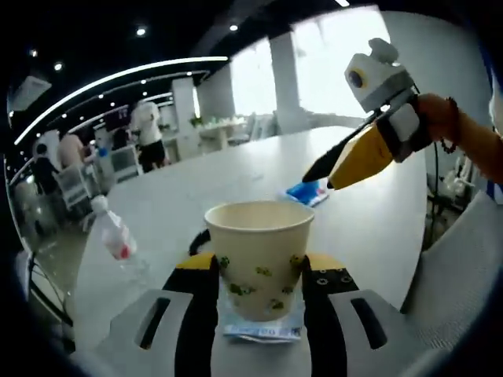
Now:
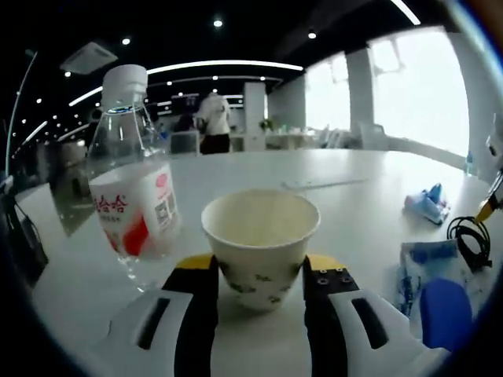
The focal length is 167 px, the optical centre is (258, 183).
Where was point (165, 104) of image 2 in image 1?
[99, 118]
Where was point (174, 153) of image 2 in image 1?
[117, 171]
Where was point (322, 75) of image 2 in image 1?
[247, 62]
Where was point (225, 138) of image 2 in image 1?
[159, 146]
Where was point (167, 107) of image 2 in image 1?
[101, 119]
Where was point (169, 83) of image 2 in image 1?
[101, 96]
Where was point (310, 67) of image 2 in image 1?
[234, 56]
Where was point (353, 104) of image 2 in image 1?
[277, 87]
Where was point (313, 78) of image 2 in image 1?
[239, 66]
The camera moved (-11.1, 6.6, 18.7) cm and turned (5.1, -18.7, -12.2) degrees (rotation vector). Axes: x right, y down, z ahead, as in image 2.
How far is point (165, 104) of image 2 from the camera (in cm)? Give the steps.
In image 1: (99, 118)
Lens distortion: too large to triangulate
Depth ≈ 462.1 cm
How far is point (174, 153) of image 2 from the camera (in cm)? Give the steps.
In image 1: (117, 171)
Lens distortion: too large to triangulate
Depth ≈ 202.5 cm
